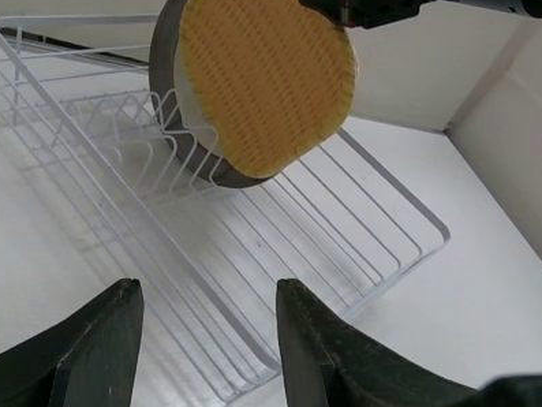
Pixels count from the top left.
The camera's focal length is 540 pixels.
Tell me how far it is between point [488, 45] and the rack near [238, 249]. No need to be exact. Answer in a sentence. The 3D distance between point [488, 45] and the rack near [238, 249] comes to 664 mm.
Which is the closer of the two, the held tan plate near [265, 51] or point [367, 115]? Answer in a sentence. Comparing the held tan plate near [265, 51] with point [367, 115], the nearer to the camera is the held tan plate near [265, 51].
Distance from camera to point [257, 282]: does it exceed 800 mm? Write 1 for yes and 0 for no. 0
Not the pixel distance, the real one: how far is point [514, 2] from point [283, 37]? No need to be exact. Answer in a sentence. A string stretched from point [514, 2] to point [283, 37] would measure 232 mm.
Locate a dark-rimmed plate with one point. [169, 58]
